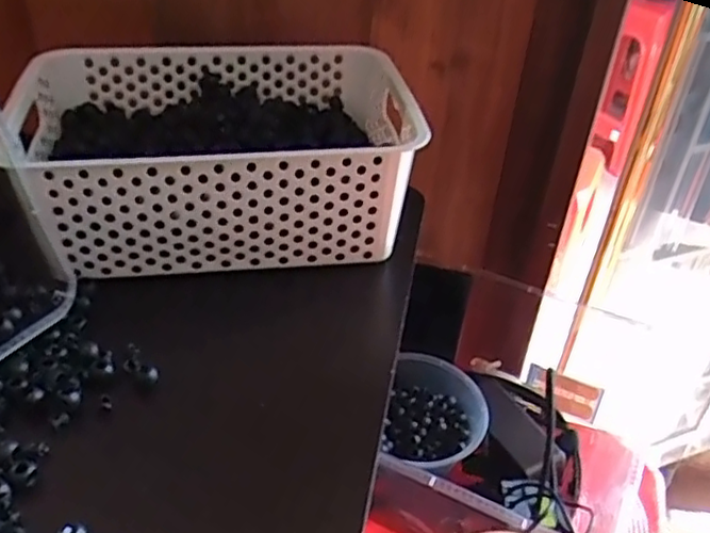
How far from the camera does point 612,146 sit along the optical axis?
2046 millimetres

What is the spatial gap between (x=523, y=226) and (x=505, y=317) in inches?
6.02

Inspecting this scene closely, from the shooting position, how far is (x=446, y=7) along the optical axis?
65.4 centimetres

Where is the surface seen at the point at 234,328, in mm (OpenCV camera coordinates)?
(-100, 52, 574)

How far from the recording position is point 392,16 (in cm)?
65.5

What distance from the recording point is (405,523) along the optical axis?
0.67m

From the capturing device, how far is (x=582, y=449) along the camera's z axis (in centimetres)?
77.2

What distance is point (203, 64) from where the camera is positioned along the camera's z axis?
0.61 m

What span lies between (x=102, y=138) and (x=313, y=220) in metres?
0.21

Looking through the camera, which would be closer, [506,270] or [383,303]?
[383,303]

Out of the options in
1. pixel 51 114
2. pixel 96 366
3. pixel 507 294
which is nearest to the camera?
pixel 96 366

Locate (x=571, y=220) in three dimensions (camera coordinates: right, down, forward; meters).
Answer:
(0.493, -0.106, 1.603)

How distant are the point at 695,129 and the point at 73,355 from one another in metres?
0.60

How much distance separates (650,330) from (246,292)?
2.197ft

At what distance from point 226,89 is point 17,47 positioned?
41.0 centimetres

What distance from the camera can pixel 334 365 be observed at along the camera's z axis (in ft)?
2.01

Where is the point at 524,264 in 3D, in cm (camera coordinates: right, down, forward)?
(22.5, -0.2, 93.5)

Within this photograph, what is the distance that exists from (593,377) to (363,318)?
0.60 m

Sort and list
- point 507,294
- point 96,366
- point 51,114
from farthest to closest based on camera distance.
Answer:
1. point 507,294
2. point 51,114
3. point 96,366

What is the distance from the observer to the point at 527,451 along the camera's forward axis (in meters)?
0.71

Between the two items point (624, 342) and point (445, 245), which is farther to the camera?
point (624, 342)

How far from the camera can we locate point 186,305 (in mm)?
553

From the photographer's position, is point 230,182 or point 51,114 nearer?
point 230,182
